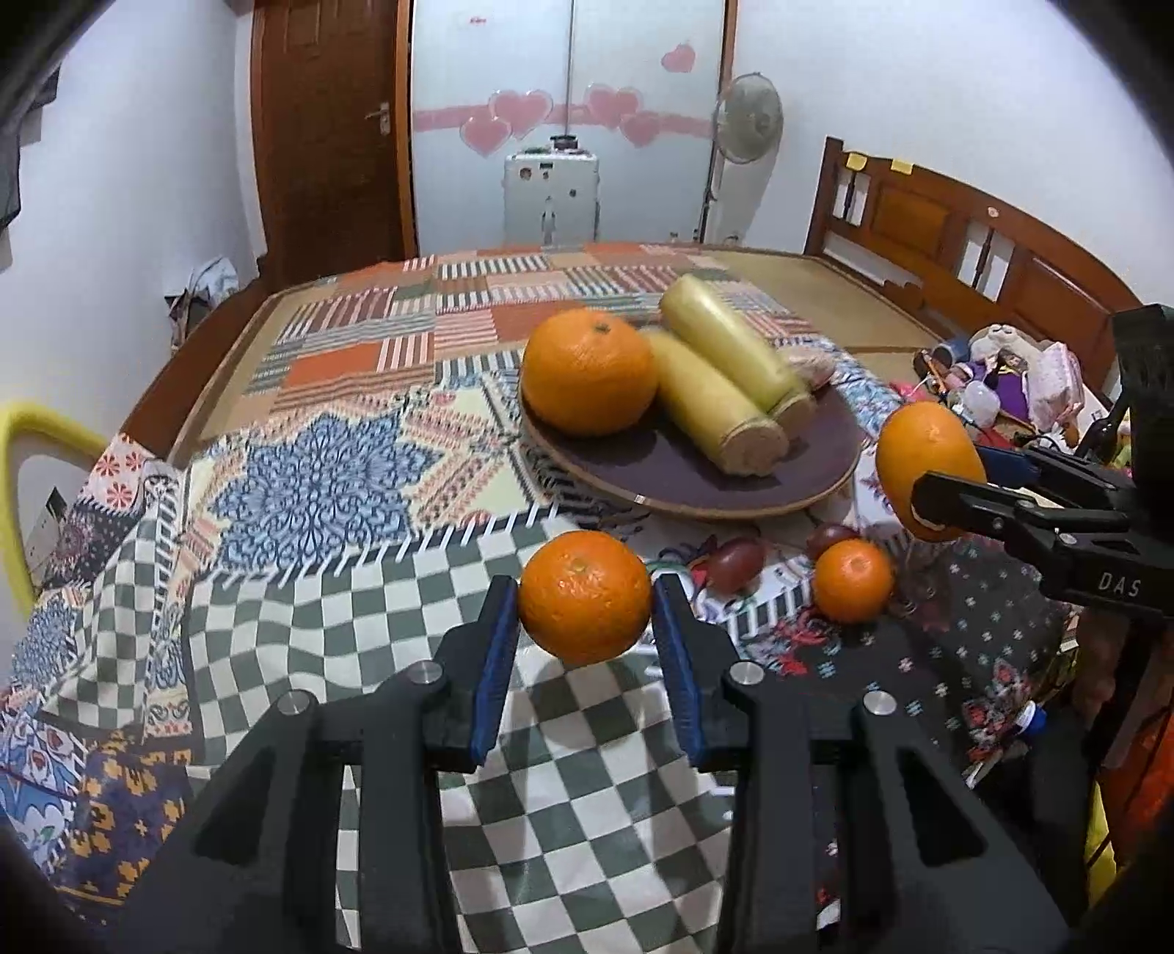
Q1. Which direction, right or left, gets the mandarin over to the checkered cloth at (293, 624)?
Options: left | right
A1. left

Q2. Does the mandarin measure over 0.083 m across?
Options: No | Yes
A2. No

